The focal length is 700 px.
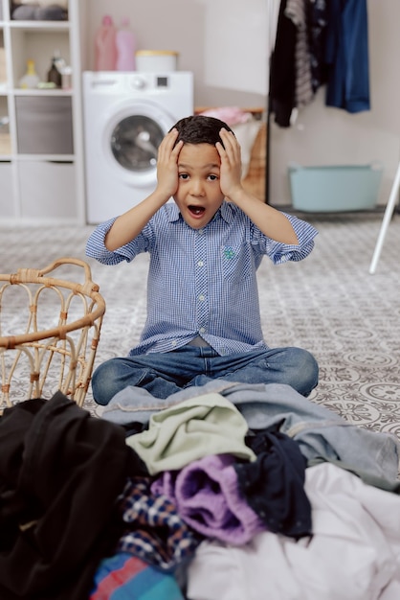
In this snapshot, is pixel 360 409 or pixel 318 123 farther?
pixel 318 123

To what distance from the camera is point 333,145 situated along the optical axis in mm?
4324

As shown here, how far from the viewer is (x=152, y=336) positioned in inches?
51.0

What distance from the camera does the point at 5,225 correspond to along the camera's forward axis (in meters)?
3.97

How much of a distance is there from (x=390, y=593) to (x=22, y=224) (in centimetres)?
351

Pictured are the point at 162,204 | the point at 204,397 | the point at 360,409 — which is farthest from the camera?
the point at 360,409

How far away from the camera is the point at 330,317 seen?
2.15 meters

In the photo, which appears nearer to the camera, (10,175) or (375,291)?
(375,291)

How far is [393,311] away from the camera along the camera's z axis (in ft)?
7.27

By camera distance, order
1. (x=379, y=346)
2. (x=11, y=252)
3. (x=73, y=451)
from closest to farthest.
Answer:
(x=73, y=451), (x=379, y=346), (x=11, y=252)

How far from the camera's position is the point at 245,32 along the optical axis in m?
4.14

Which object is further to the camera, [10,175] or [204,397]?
[10,175]

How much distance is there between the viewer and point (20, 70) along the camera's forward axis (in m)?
3.99

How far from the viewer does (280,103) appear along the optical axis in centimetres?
392

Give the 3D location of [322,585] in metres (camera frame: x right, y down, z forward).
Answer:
(0.13, 0.30, 0.74)

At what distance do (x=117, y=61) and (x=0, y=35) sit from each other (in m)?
0.67

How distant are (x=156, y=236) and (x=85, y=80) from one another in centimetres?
274

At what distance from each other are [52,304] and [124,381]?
1.17 meters

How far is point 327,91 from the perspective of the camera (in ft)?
13.5

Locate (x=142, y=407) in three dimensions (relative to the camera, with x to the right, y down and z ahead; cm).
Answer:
(-8, 15, 100)

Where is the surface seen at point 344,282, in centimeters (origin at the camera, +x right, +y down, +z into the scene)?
(54, -7, 259)

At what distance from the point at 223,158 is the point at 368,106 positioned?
315cm

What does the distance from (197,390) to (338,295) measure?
149cm
